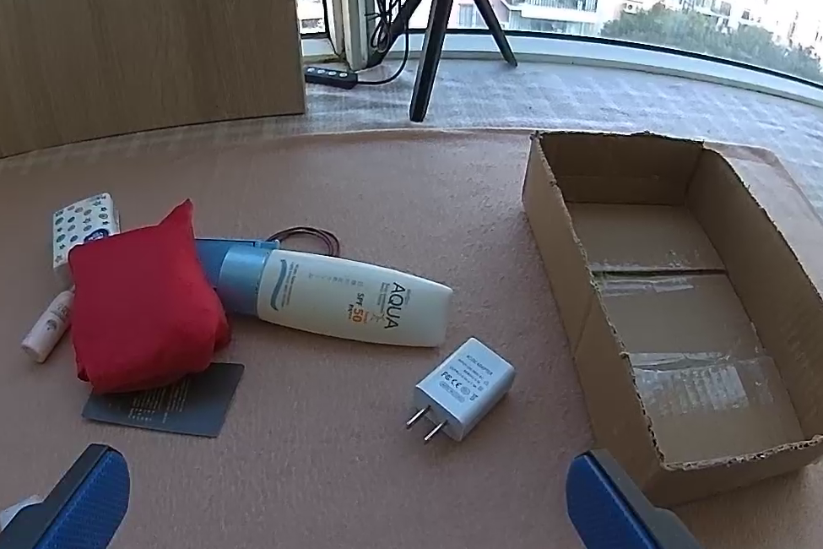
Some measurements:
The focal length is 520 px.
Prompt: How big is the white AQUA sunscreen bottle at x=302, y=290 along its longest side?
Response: Approx. 0.151 metres.

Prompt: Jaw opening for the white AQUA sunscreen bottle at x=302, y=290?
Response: Approx. 0.047 metres.

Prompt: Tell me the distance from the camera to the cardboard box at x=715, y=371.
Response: Approx. 0.274 metres.

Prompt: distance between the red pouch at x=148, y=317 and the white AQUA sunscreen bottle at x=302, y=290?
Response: Approx. 0.094 metres.

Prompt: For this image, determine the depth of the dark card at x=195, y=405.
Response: Approx. 0.296 metres.

